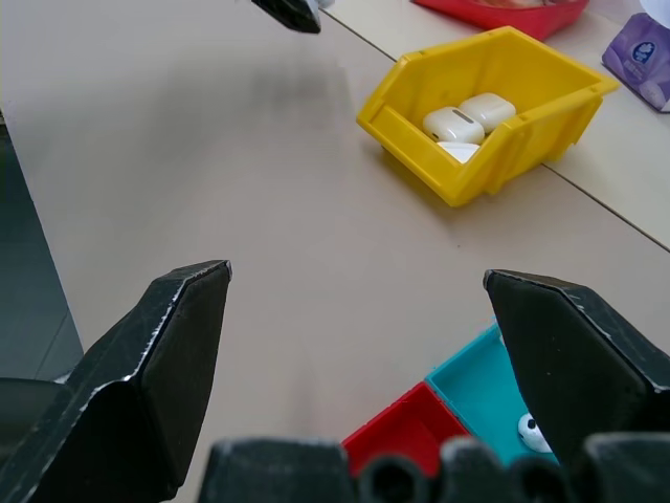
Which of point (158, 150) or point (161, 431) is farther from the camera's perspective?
point (158, 150)

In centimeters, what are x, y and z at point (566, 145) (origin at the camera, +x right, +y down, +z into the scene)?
(19.3, -8.6, 33.3)

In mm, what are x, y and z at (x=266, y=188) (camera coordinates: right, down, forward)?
(-47, -47, 308)

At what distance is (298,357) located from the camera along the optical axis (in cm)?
22.4

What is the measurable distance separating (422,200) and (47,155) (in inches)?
11.28

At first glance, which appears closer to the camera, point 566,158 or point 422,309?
point 422,309

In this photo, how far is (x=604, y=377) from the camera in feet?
0.206

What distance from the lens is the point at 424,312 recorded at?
25.0cm

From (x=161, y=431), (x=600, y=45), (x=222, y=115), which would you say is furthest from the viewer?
(x=600, y=45)

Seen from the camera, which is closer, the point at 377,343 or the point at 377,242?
the point at 377,343

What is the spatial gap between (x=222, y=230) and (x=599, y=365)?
0.805 feet

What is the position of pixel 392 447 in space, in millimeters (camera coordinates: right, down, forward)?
(29, 93, 193)

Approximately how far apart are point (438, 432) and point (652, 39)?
1.579 ft

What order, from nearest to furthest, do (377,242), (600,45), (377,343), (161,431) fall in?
1. (161,431)
2. (377,343)
3. (377,242)
4. (600,45)

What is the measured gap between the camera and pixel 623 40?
46.2 centimetres

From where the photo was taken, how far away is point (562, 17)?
52.0cm

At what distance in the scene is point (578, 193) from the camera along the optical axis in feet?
1.107

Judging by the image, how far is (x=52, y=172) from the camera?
0.299 m

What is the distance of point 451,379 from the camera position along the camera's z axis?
22.2 cm

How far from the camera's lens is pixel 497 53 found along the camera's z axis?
1.204ft

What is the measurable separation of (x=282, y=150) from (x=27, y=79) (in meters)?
0.250

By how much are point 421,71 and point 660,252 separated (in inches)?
8.78

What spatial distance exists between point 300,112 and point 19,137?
0.227 meters
